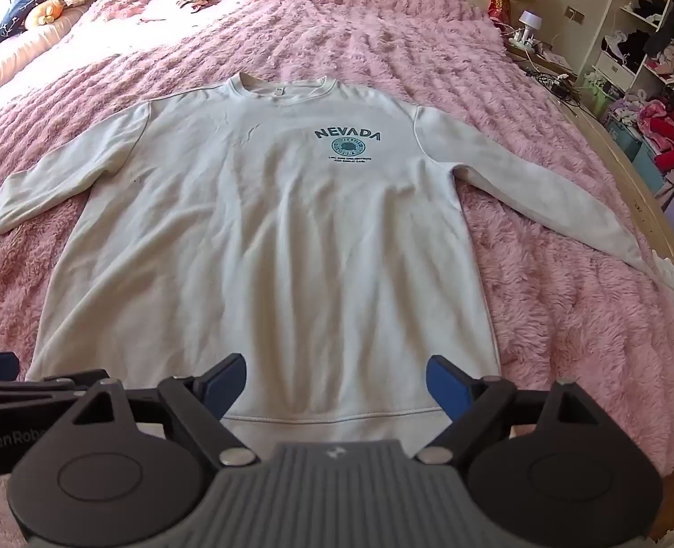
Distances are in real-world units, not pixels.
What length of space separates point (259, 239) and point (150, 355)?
0.13 meters

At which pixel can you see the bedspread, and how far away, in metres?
(566, 314), 0.285 metres

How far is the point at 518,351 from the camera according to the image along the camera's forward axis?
0.827ft

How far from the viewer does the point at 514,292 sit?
287 millimetres

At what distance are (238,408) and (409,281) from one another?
17.1cm

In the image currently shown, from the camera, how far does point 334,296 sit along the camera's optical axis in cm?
26.8

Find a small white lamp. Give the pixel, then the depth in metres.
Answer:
(527,23), 1.010 metres

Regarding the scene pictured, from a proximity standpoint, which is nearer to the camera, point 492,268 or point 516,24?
point 492,268

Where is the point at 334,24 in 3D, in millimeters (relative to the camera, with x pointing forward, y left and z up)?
(864, 8, 799)

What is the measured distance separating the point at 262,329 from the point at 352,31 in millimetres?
969

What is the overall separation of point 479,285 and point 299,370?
6.80 inches

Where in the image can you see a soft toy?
(44, 11)

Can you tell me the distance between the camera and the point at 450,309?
0.27 meters

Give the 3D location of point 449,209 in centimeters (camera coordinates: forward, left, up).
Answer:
(34.0, -11.9, 6.9)

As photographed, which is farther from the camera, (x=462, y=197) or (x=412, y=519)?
(x=462, y=197)

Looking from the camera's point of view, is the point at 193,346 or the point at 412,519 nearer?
the point at 412,519

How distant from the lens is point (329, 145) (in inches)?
15.19

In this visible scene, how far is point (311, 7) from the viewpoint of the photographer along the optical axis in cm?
101.1

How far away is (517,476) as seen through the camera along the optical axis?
46mm

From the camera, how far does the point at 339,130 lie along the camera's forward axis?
408 mm
